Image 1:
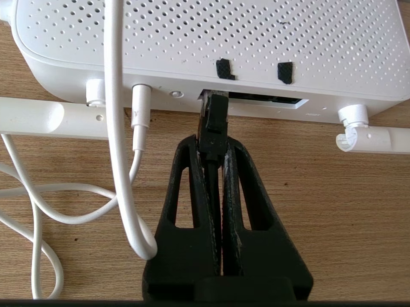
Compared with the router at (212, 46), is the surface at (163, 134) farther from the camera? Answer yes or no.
Yes.
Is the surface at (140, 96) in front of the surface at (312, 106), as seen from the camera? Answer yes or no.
Yes.
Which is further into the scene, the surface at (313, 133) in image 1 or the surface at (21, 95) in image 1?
The surface at (313, 133) in image 1, it's more distant.
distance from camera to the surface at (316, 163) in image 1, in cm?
I'd say 18 centimeters.
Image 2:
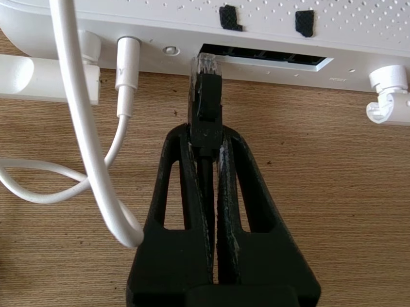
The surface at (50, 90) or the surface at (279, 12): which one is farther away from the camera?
The surface at (279, 12) is further.
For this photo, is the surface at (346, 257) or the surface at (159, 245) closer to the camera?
It's the surface at (159, 245).
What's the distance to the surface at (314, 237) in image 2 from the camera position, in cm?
Roughly 15 centimeters from the viewpoint.
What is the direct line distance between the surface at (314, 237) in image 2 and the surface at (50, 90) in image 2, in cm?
Roughly 13 centimeters.
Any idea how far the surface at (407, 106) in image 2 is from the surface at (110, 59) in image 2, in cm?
I get 13 centimeters.
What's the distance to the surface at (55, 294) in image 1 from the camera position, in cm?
Its depth is about 12 centimeters.
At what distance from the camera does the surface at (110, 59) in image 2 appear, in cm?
It's roughly 13 centimeters from the lens.
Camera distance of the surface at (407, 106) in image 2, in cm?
Approximately 15 centimeters.
